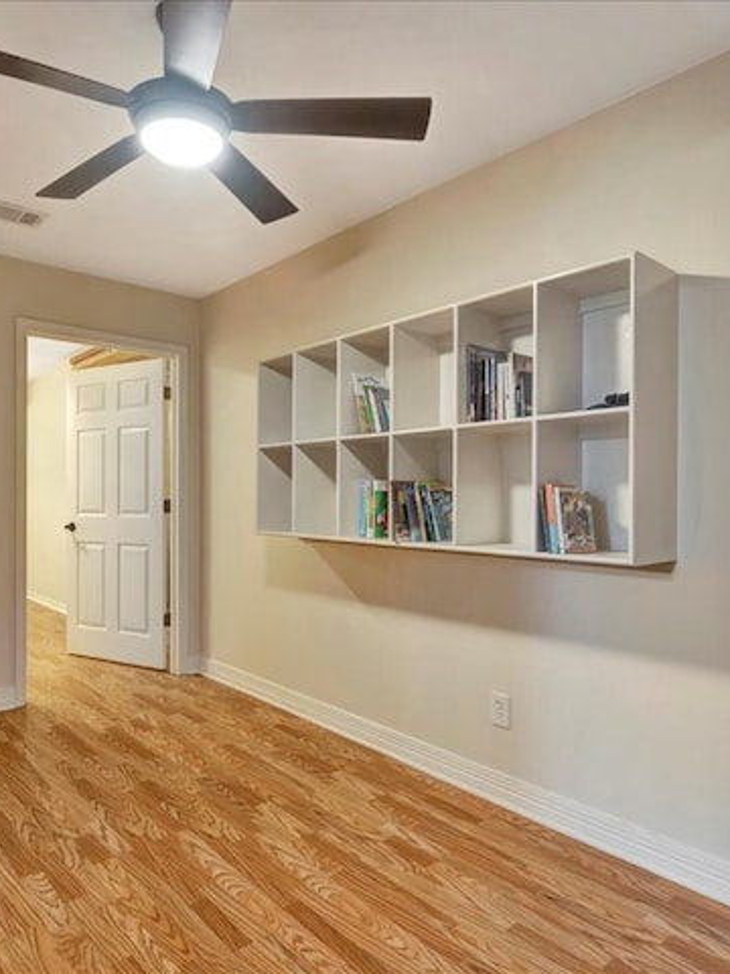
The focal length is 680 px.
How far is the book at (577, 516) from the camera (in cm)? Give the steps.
Edges: (573, 488), (579, 554)
Physical span ≈ 20.2 cm
Span in pixels = sqrt((579 - 573)^2 + (554 - 488)^2) = 66 px
Depth = focal length * physical span / span in pixels = 680 * 20.2 / 66 = 208.1 cm
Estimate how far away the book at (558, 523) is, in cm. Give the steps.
Edges: (557, 484), (550, 553)
Physical span ≈ 21.2 cm
Span in pixels = sqrt((557 - 550)^2 + (553 - 484)^2) = 69 px
Depth = focal length * physical span / span in pixels = 680 * 21.2 / 69 = 208.9 cm
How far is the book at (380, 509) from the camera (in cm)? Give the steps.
Edges: (380, 480), (380, 539)
Physical span ≈ 23.2 cm
Span in pixels = 539 - 480 = 59 px
Depth = focal length * physical span / span in pixels = 680 * 23.2 / 59 = 267.4 cm
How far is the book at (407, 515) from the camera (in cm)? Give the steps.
Edges: (405, 480), (406, 542)
Physical span ≈ 23.3 cm
Span in pixels = sqrt((406 - 405)^2 + (542 - 480)^2) = 62 px
Depth = focal length * physical span / span in pixels = 680 * 23.3 / 62 = 255.5 cm
